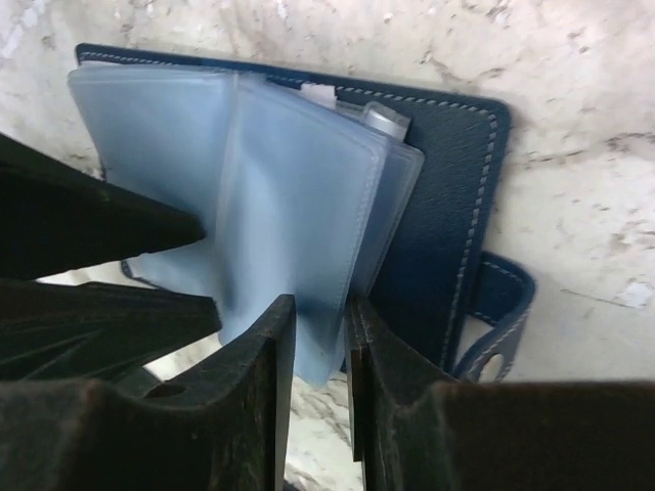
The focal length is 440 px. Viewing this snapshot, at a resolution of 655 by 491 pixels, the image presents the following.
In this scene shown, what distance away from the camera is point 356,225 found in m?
0.125

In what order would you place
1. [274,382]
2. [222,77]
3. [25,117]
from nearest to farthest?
1. [274,382]
2. [222,77]
3. [25,117]

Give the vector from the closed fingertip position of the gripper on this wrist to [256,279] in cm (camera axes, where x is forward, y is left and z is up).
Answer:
(0.8, 2.3, 0.7)

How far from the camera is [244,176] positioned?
0.145 meters

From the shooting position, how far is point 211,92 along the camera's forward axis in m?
0.139

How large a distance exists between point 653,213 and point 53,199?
169 millimetres

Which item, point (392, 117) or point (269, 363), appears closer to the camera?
point (269, 363)

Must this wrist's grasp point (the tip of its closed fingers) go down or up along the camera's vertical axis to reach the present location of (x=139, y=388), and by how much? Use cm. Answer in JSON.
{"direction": "down", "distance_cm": 6.1}

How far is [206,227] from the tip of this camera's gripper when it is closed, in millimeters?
54

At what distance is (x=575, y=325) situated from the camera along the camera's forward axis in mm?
120

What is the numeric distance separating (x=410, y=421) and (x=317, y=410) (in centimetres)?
15.6

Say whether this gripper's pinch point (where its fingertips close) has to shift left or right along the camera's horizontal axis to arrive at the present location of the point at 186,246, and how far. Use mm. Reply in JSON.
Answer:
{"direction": "left", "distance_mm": 53}

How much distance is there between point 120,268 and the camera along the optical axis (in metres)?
0.217

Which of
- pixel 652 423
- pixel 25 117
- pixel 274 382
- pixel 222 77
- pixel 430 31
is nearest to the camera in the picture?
pixel 652 423

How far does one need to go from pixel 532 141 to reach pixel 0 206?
156 millimetres

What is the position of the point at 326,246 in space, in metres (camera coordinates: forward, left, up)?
(0.134, 0.000, 0.000)

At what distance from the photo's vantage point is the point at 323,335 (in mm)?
147

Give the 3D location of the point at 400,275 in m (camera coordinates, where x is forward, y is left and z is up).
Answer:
(0.135, -0.022, -0.009)

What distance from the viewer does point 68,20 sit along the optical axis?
0.182 metres

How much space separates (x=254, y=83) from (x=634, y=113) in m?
0.099

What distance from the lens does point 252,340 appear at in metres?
0.101

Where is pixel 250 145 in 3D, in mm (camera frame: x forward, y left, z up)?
(138, 24, 31)

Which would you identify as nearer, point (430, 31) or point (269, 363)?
point (269, 363)

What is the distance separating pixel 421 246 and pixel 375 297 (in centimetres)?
2.4

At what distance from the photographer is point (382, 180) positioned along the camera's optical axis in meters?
0.118

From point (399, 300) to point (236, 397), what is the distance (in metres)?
0.077

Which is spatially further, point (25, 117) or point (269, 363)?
point (25, 117)
